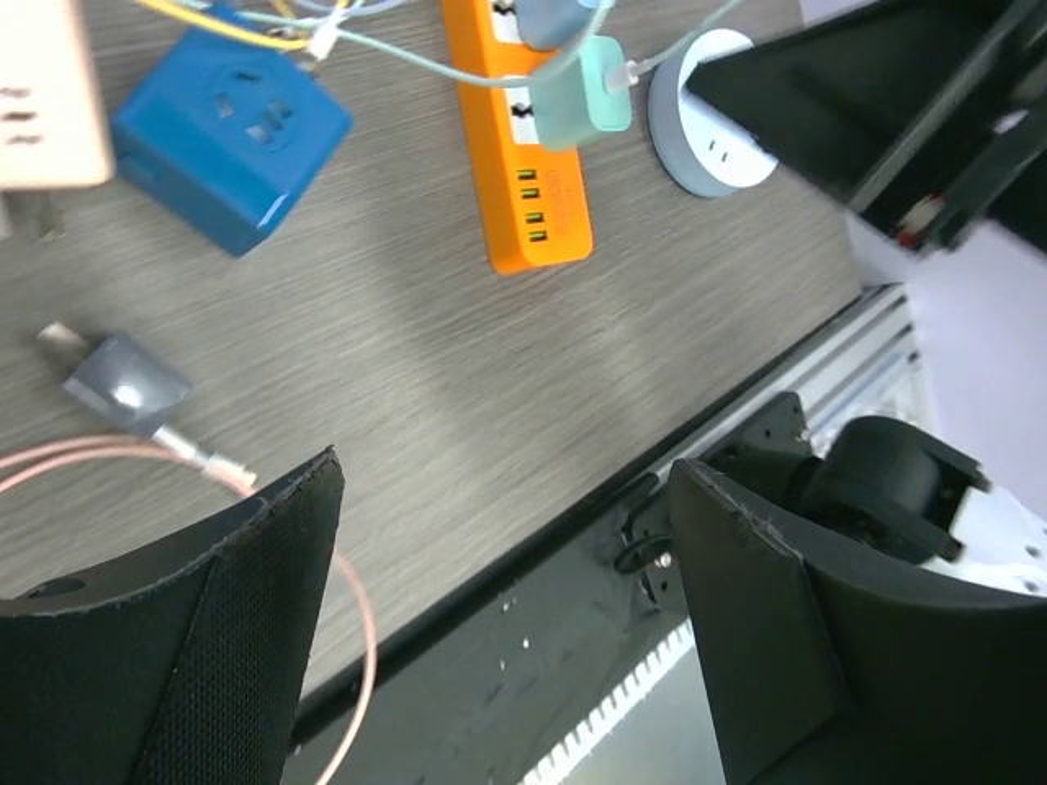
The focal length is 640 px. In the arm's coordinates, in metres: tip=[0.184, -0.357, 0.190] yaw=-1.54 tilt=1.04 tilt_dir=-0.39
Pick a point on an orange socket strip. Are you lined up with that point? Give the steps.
Orange socket strip: at (529, 187)
Where the gripper would land if lowered straight down: (294, 446)
Offset right in the image ≈ 0.105 m
Offset up in the image ≈ 0.130 m
Image right, in the arm's axes = (cos(yaw), sin(yaw)) = (cos(-1.54), sin(-1.54)) = (0.031, -1.000)
Image up, in the arm's axes = (-sin(yaw), cos(yaw)) = (1.000, 0.031)
Move = offset right × image right + offset up × image up = 0.105 × (0.031, -1.000) + 0.130 × (1.000, 0.031) = (0.133, -0.101) m
Target = tip + move = (0.184, -0.357) + (0.133, -0.101) = (0.317, -0.458) m
Length of the move = √(0.133² + (-0.101)²) = 0.167 m
Lined up (within 0.02 m)? 0.167 ≥ 0.02, so no
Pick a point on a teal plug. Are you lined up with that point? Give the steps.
Teal plug: at (576, 110)
Where the gripper would land if lowered straight down: (294, 446)
Offset right in the image ≈ 0.108 m
Offset up in the image ≈ 0.158 m
Image right, in the arm's axes = (cos(yaw), sin(yaw)) = (cos(-1.54), sin(-1.54)) = (0.031, -1.000)
Image up, in the arm's axes = (-sin(yaw), cos(yaw)) = (1.000, 0.031)
Move = offset right × image right + offset up × image up = 0.108 × (0.031, -1.000) + 0.158 × (1.000, 0.031) = (0.161, -0.103) m
Target = tip + move = (0.184, -0.357) + (0.161, -0.103) = (0.345, -0.460) m
Length of the move = √(0.161² + (-0.103)²) = 0.191 m
Lined up (within 0.02 m)? 0.191 ≥ 0.02, so no
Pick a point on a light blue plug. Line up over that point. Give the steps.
Light blue plug: at (550, 23)
Where the gripper would land if lowered straight down: (294, 446)
Offset right in the image ≈ 0.101 m
Offset up in the image ≈ 0.203 m
Image right, in the arm's axes = (cos(yaw), sin(yaw)) = (cos(-1.54), sin(-1.54)) = (0.031, -1.000)
Image up, in the arm's axes = (-sin(yaw), cos(yaw)) = (1.000, 0.031)
Move = offset right × image right + offset up × image up = 0.101 × (0.031, -1.000) + 0.203 × (1.000, 0.031) = (0.206, -0.095) m
Target = tip + move = (0.184, -0.357) + (0.206, -0.095) = (0.390, -0.452) m
Length of the move = √(0.206² + (-0.095)²) = 0.227 m
Lined up already (within 0.02 m)? 0.227 ≥ 0.02, so no
